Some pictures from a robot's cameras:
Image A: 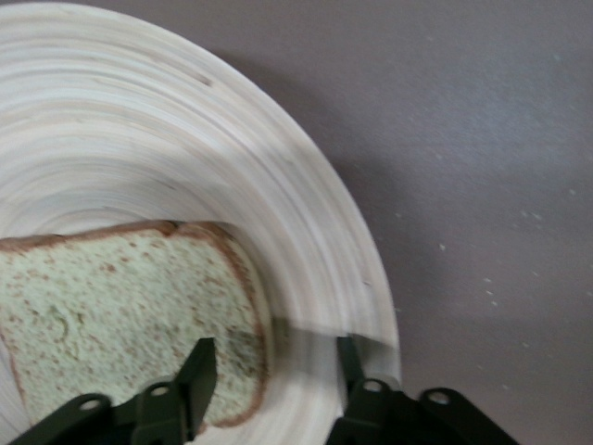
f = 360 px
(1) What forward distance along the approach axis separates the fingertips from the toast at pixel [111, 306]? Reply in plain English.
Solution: I'd say 12 millimetres.
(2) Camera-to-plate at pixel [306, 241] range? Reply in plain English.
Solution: Depth: 154 millimetres.
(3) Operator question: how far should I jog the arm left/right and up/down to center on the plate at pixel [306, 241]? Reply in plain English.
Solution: Just 14 millimetres right and 53 millimetres up.
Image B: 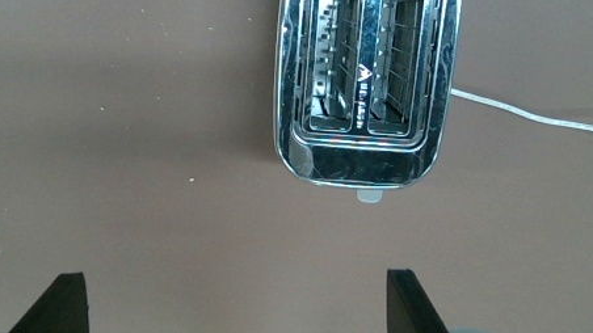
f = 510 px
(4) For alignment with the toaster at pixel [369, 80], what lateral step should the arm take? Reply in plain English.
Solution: 101 millimetres right, more or less.
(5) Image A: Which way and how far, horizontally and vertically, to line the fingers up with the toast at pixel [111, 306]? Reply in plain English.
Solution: 80 millimetres left and 19 millimetres up to line up with the toast at pixel [111, 306].
